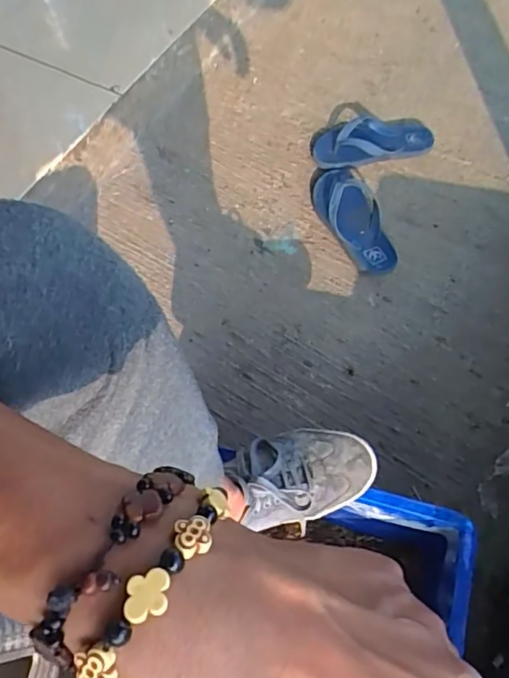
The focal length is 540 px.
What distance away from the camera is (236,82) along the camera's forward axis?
128.2 centimetres

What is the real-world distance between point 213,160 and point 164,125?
0.447 feet

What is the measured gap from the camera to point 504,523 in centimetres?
80.3

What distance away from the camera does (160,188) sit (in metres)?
1.144

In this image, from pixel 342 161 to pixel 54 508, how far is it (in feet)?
3.606

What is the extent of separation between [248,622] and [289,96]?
4.210 ft

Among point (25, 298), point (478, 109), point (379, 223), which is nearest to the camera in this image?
point (25, 298)

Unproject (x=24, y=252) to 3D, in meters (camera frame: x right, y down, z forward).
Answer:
(-0.096, -0.036, 0.226)

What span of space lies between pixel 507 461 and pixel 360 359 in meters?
0.281

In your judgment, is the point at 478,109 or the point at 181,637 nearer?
the point at 181,637

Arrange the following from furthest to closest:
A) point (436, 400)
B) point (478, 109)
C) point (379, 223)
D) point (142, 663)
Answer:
point (478, 109) → point (379, 223) → point (436, 400) → point (142, 663)

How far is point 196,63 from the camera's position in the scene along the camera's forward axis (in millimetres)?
1276

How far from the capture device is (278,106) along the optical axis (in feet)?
4.050

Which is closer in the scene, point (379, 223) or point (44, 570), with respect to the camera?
point (44, 570)

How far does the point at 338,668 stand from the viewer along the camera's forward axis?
13.5 centimetres

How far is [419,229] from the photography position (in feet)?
3.502

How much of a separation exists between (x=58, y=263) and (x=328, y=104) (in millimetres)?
1140

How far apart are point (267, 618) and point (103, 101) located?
3.786ft

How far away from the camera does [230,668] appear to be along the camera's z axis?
0.125 m

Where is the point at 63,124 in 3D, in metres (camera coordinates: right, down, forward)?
(-0.378, -0.424, 1.072)

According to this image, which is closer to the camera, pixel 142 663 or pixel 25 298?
pixel 142 663

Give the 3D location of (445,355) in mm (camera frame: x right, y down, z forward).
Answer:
(331, 28, 941)

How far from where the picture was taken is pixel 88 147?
3.587 feet
